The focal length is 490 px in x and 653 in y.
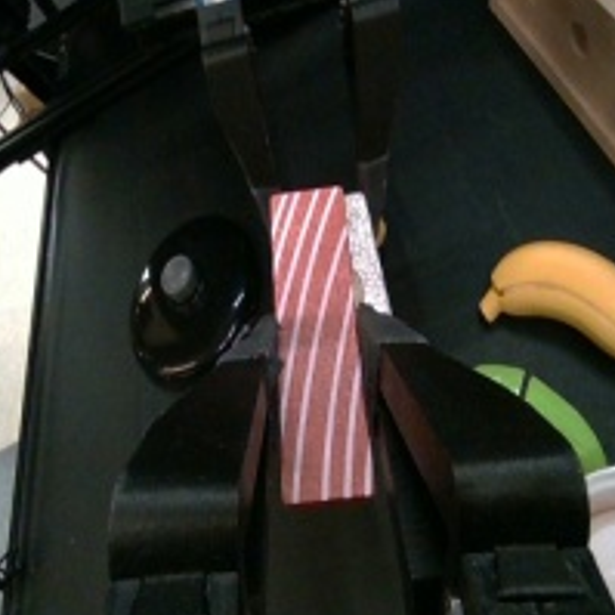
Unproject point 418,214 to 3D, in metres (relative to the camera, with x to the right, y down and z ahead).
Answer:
(0.080, -0.051, 0.353)

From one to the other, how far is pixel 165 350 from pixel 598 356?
0.941 ft

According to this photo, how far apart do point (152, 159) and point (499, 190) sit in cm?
34.0

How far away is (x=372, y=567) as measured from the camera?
0.273 m

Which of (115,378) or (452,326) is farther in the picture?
(115,378)

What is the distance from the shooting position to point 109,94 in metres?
0.569

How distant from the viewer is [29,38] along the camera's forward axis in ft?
2.386

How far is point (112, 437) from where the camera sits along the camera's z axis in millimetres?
371

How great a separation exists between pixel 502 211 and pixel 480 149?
0.046 meters

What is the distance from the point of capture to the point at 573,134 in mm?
334

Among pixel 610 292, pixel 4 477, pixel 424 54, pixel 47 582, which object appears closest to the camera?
pixel 610 292

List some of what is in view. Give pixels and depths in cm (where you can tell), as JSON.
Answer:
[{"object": "black bowl", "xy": [193, 304], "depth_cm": 37.4}, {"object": "red-and-white striped salmon slice", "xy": [319, 282]}]

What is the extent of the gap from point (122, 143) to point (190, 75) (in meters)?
0.096

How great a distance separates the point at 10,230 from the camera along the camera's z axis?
1899 mm

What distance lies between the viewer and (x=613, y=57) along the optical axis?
0.282m

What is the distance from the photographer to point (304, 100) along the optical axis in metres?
0.446

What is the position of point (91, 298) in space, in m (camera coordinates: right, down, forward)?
(-0.202, -0.007, 0.445)

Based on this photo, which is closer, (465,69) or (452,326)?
(452,326)
